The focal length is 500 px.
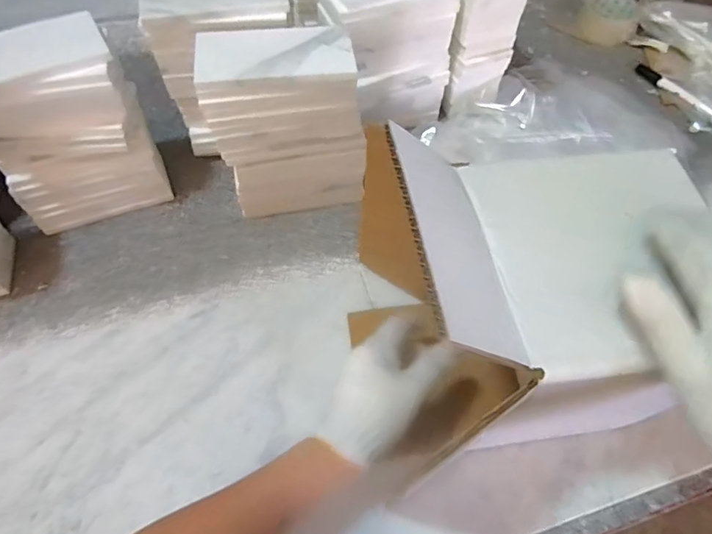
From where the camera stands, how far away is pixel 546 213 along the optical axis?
1.229ft

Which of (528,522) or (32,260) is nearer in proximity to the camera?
(528,522)

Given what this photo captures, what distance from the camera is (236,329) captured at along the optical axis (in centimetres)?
54.0

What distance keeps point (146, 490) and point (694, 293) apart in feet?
1.521

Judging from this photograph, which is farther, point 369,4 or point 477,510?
point 369,4

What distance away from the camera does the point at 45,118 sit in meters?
0.505

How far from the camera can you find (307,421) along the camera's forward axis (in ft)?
1.606

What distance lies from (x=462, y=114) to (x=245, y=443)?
53.1 centimetres

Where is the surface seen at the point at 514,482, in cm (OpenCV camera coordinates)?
(14.8, 20.0, 46.1)

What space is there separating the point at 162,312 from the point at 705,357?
495mm

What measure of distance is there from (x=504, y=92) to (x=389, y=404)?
20.37 inches

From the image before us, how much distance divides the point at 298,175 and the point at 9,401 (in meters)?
0.368

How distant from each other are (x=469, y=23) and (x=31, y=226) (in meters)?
0.591

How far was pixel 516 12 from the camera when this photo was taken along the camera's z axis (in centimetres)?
61.5

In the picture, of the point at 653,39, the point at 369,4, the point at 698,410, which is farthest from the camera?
the point at 653,39

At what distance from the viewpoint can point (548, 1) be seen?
89.3cm

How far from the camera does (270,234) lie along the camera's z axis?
621mm

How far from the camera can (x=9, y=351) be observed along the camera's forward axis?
20.89 inches

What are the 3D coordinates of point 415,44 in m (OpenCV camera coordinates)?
(0.074, -0.271, 0.606)

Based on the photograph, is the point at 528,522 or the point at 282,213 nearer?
the point at 528,522

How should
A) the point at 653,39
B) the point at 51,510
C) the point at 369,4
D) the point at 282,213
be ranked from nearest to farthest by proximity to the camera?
the point at 51,510 < the point at 369,4 < the point at 282,213 < the point at 653,39

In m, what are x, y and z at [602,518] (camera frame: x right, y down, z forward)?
(0.229, 0.233, 0.457)

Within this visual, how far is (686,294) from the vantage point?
27.0 cm
